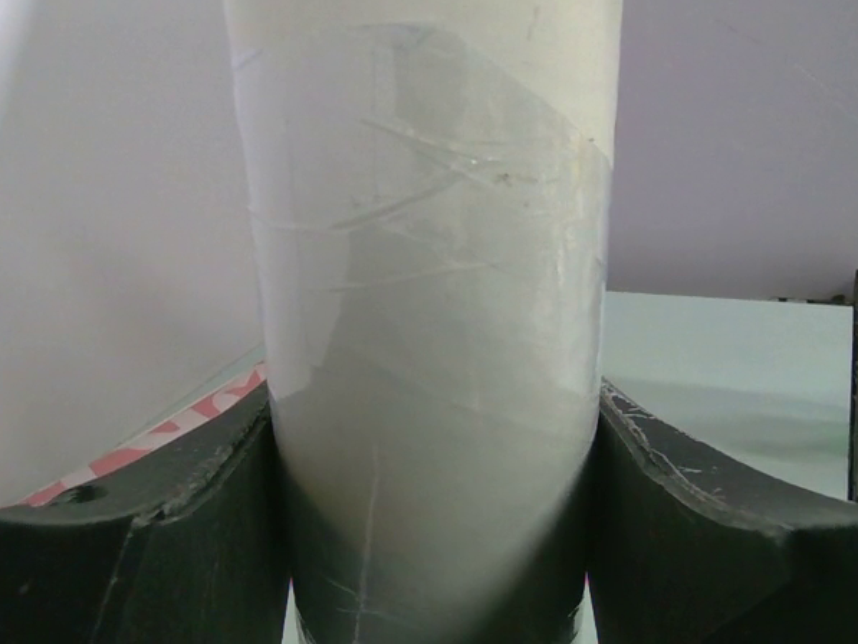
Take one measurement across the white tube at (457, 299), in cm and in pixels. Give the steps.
True span ≈ 5.1 cm
Endpoints: (263, 299), (601, 299)
Apparent span = 601 - 263 = 338 px
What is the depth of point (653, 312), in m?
0.74
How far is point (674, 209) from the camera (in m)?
0.80
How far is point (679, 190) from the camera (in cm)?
78.2
